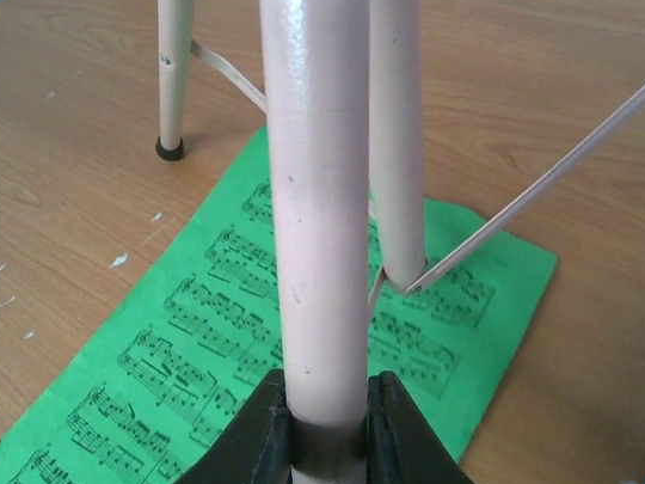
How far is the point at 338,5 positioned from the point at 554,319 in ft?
0.756

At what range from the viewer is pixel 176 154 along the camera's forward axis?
1.131 ft

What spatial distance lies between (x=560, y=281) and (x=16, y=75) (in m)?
0.512

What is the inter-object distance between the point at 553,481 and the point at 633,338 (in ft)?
0.262

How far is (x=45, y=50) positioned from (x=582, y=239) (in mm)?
513

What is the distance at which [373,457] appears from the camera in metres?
0.079

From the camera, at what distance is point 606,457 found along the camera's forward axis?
0.672 feet

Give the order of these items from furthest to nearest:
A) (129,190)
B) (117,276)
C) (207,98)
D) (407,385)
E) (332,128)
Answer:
1. (207,98)
2. (129,190)
3. (117,276)
4. (407,385)
5. (332,128)

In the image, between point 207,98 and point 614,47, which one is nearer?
point 614,47

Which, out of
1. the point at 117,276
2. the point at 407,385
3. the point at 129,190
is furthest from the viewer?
the point at 129,190

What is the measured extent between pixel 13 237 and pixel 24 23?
0.307 meters

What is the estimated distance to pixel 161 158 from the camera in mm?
353

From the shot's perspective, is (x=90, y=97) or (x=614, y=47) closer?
(x=614, y=47)

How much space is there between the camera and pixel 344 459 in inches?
3.05

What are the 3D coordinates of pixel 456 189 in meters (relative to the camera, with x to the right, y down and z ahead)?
(0.084, -0.033, 0.290)

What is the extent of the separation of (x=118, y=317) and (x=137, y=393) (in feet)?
0.172

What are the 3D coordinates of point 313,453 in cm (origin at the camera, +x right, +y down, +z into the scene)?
(-0.1, 3.4, 7.7)

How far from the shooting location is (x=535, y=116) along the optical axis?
30.7cm

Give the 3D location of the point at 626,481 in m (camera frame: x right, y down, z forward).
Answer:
(0.130, 0.102, 0.199)

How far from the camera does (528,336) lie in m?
0.237

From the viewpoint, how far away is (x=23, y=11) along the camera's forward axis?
0.521 m

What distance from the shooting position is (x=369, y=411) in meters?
0.085
